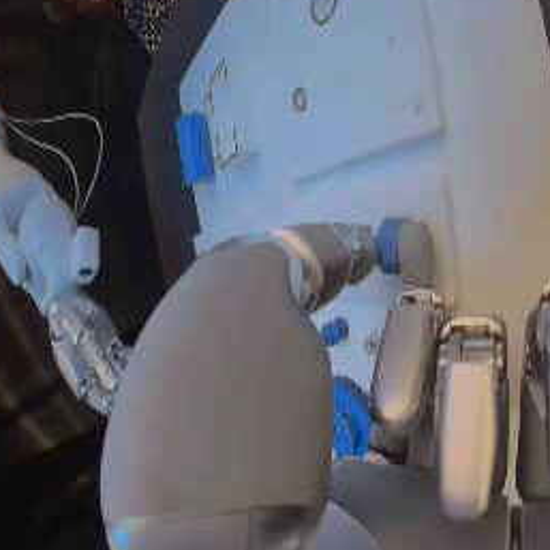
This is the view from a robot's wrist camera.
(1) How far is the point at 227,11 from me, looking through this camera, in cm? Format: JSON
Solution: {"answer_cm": 24.2}
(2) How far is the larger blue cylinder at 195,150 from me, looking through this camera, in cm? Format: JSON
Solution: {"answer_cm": 28.9}
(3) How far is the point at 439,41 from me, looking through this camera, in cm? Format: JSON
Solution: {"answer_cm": 10.1}
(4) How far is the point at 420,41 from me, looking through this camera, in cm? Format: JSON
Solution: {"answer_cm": 10.6}
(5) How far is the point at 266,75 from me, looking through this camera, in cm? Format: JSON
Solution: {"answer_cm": 20.2}
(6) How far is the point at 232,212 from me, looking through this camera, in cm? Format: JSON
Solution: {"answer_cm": 28.8}
